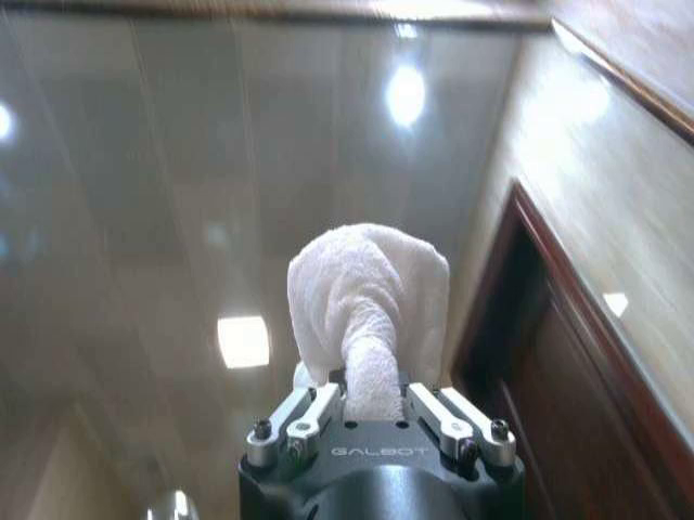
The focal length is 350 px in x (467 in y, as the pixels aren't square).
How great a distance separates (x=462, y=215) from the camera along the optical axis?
1.49 meters

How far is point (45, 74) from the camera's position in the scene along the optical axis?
3.343ft

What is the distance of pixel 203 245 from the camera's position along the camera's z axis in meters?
1.38

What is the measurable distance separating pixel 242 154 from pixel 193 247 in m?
0.37

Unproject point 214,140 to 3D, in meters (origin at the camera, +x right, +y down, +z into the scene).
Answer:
(-0.458, -0.317, 1.182)

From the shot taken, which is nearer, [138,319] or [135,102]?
[135,102]

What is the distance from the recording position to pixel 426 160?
1.34m

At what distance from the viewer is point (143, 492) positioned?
2227 millimetres

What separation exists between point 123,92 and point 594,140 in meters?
1.33

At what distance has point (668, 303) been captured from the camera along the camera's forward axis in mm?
711

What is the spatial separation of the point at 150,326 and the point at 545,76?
167.2 cm

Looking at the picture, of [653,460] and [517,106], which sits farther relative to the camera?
[517,106]

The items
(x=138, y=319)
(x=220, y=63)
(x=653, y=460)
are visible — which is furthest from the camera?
(x=138, y=319)

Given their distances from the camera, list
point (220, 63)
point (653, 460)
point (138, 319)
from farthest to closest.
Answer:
point (138, 319), point (220, 63), point (653, 460)

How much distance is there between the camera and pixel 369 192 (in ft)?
4.50

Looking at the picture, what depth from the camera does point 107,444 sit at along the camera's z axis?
6.312ft

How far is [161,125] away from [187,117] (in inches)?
3.41

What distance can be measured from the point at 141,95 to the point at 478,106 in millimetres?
1125

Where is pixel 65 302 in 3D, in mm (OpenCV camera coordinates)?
(-1155, 114, 1420)

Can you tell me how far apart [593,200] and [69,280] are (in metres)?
1.79

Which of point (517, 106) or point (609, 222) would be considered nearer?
point (609, 222)

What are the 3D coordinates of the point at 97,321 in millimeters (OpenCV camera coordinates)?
(-1077, 179, 1488)

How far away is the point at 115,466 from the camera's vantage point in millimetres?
2033
